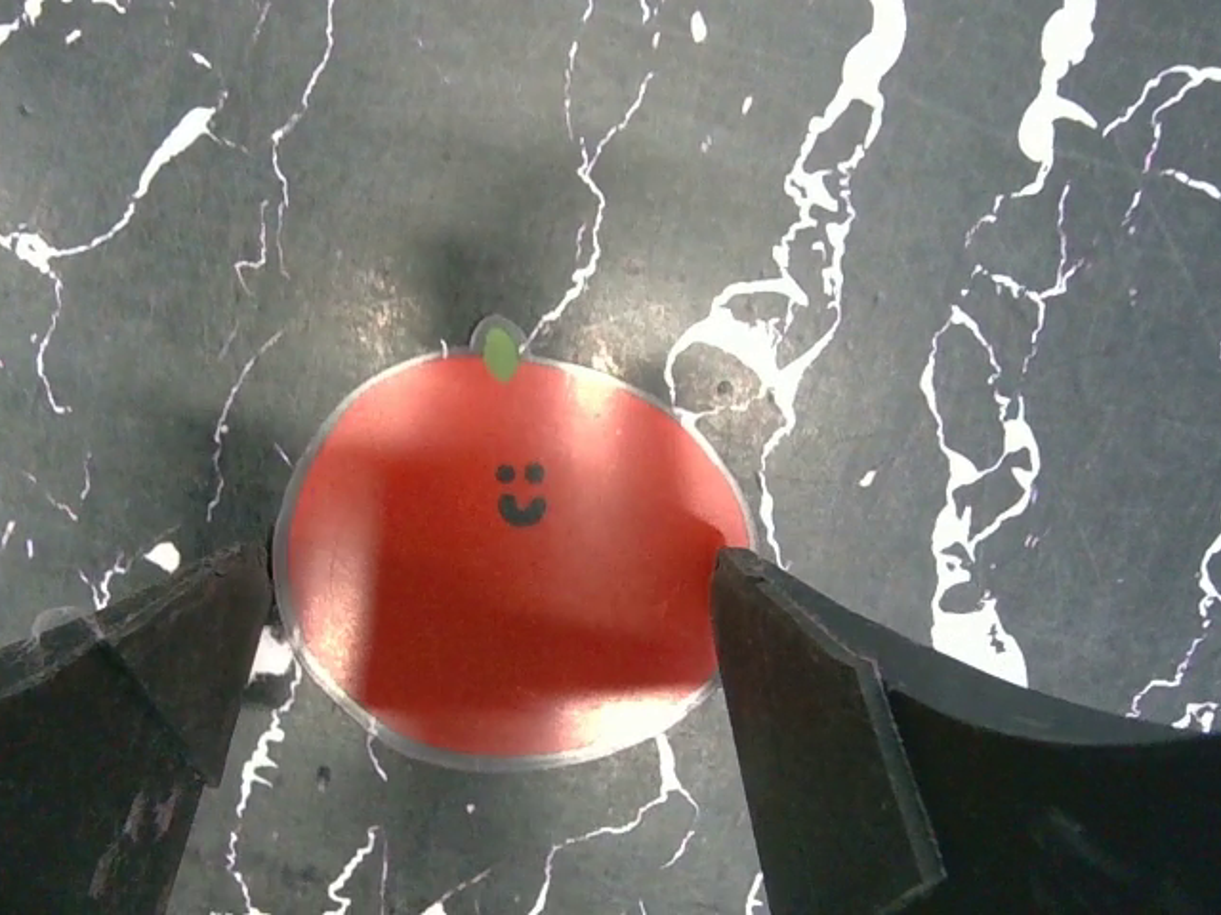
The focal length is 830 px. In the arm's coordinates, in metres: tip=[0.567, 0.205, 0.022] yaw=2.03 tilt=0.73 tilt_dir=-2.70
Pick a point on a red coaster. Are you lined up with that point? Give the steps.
Red coaster: at (510, 519)
Going straight down, the gripper lands at: (482, 563)
Offset right in the picture ≈ 0.005 m
Offset up in the picture ≈ 0.009 m
Picture right, in the arm's axes = (cos(yaw), sin(yaw)) = (cos(2.03), sin(2.03)) = (-0.443, 0.896)
Picture up, in the arm's axes = (-sin(yaw), cos(yaw)) = (-0.896, -0.443)
Move = offset right · picture right + offset up · picture up = 0.005 · (-0.443, 0.896) + 0.009 · (-0.896, -0.443) = (-0.010, 0.000) m
New position = tip + move = (0.567, 0.205) + (-0.010, 0.000) = (0.557, 0.205) m
Length of the move = √((-0.010)² + 0.000²) = 0.010 m
Lined up (within 0.02 m)? 0.010 < 0.02, so yes
